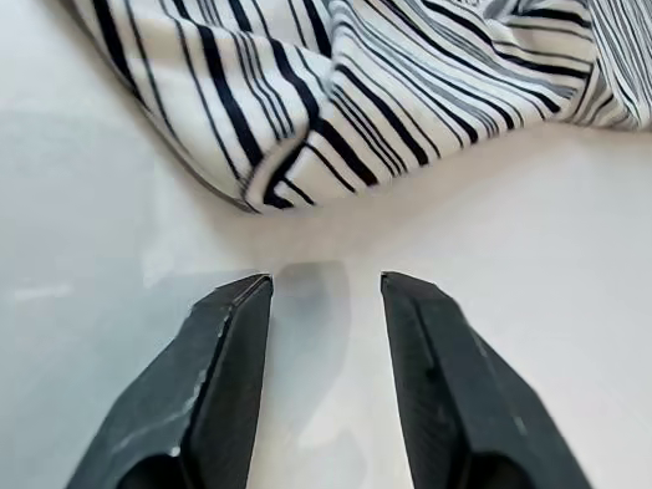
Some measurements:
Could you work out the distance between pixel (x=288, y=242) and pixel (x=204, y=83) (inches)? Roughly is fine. 2 in
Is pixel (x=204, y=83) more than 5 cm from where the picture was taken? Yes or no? yes
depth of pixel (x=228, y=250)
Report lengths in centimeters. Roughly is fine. 10 cm
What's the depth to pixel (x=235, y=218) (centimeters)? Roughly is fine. 10 cm
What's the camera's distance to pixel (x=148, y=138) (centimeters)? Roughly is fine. 10 cm
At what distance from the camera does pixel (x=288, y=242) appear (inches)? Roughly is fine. 4 in
